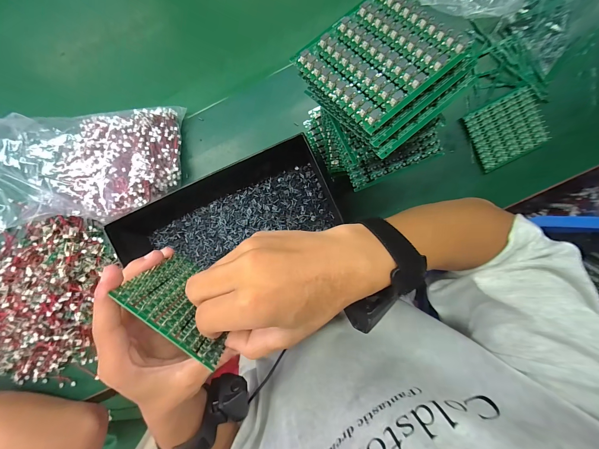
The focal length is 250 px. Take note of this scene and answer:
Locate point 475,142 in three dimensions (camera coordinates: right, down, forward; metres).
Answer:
(0.233, -0.108, 0.333)

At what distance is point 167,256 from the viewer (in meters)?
0.221

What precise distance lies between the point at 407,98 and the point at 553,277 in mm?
207

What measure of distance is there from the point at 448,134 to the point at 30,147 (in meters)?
0.495

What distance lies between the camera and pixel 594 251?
55.4 centimetres

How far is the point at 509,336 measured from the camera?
20.2cm

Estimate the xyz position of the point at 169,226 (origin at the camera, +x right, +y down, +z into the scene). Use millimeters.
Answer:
(-162, 2, 312)

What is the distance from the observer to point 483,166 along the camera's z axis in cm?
33.8

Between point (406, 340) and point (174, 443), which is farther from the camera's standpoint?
point (406, 340)

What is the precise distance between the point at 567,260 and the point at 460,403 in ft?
0.499

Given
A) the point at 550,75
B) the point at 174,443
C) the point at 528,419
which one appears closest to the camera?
the point at 528,419

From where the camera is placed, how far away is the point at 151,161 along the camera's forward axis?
12.14 inches

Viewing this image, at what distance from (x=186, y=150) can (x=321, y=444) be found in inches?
14.14

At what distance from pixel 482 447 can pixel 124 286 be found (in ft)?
0.875

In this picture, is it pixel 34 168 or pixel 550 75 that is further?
pixel 550 75

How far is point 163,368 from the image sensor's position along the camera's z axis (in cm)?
19.7

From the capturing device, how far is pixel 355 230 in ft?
0.635

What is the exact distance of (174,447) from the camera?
0.805ft

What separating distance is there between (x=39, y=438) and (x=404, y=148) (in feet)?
1.849

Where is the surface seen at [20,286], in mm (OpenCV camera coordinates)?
(-362, 81, 327)

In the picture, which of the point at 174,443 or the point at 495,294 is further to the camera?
the point at 174,443

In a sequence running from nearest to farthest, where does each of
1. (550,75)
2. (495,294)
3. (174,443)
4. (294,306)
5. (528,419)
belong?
1. (294,306)
2. (528,419)
3. (495,294)
4. (174,443)
5. (550,75)

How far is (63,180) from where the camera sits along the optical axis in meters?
0.281
